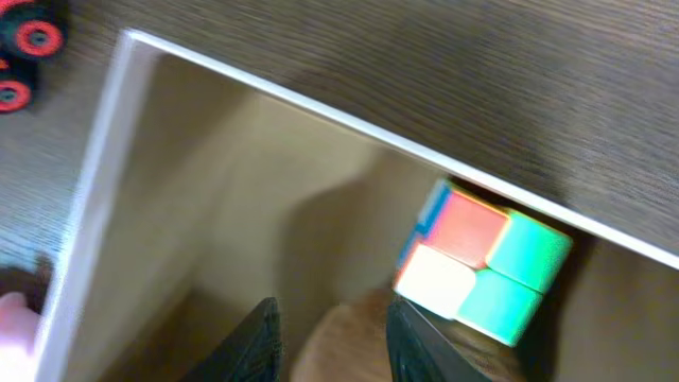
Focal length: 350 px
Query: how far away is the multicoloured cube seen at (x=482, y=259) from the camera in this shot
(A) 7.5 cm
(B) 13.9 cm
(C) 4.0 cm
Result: B
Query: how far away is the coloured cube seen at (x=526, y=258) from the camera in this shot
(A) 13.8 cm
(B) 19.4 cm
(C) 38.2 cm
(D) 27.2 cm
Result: A
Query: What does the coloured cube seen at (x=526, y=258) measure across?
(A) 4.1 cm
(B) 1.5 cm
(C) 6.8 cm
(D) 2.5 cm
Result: D
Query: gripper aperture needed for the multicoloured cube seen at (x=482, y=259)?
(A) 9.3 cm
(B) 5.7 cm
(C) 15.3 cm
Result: B
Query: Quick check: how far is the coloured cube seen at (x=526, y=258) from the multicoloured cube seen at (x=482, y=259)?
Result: 1.8 cm
